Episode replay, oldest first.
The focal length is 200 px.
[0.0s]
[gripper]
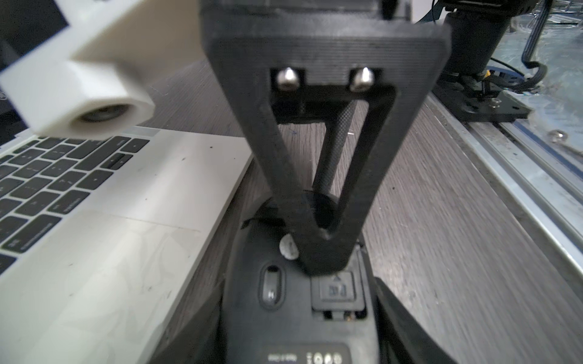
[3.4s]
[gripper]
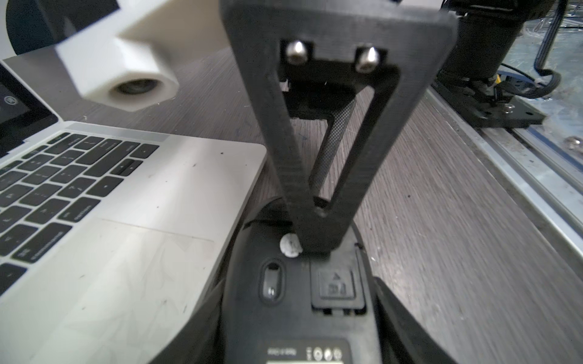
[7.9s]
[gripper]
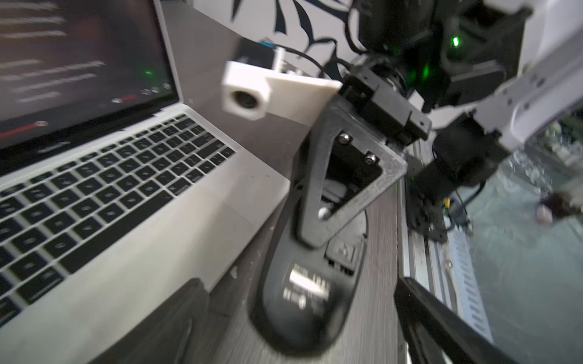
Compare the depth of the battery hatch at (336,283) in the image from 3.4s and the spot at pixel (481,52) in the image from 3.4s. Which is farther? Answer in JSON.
{"value": "spot at pixel (481,52) in the image from 3.4s"}

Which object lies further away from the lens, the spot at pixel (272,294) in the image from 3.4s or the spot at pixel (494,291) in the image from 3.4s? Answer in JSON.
{"value": "spot at pixel (494,291) in the image from 3.4s"}

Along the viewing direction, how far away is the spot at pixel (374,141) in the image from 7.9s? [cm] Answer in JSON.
{"value_cm": 12.7}

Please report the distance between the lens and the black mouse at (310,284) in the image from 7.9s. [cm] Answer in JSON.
{"value_cm": 10.1}

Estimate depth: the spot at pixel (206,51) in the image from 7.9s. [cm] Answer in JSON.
{"value_cm": 46.2}

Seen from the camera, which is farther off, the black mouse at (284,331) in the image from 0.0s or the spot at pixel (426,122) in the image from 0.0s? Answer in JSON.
{"value": "spot at pixel (426,122) in the image from 0.0s"}

